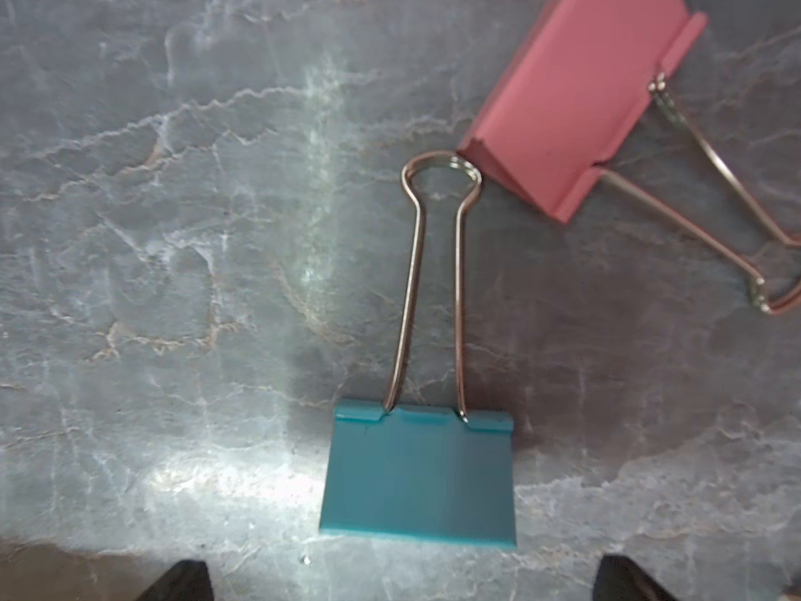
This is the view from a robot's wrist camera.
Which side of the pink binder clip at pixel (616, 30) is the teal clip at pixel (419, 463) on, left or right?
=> left
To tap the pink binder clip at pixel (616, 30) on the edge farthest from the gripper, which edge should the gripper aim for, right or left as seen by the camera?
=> right
